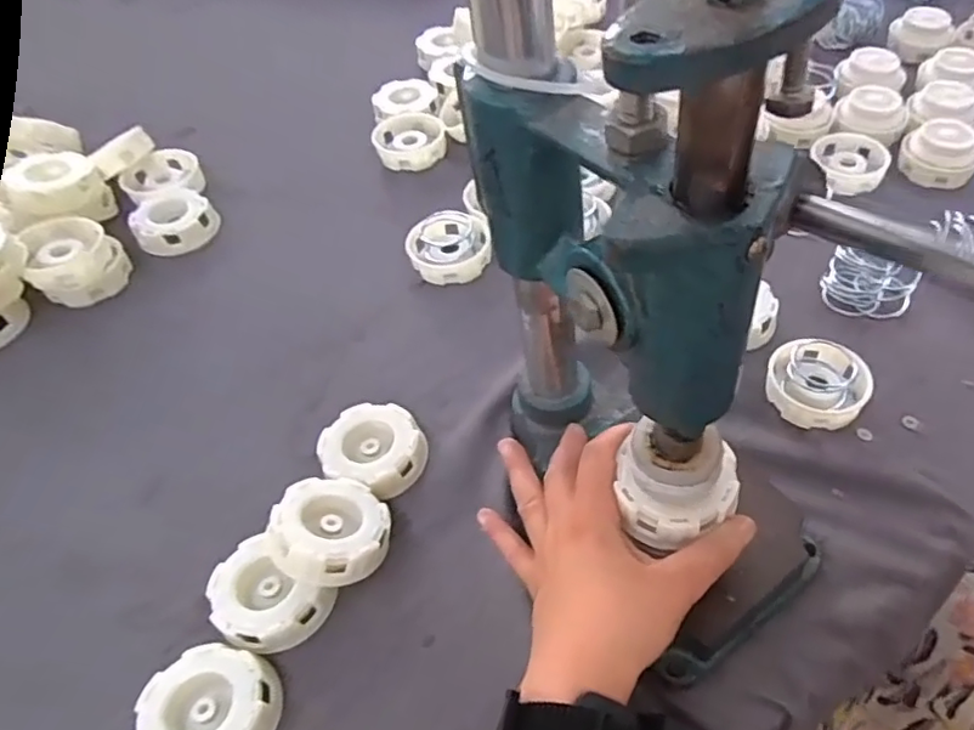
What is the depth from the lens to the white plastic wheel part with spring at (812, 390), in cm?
45.2
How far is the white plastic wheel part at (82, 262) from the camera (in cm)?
53.8
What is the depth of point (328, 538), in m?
0.38
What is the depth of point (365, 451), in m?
0.43
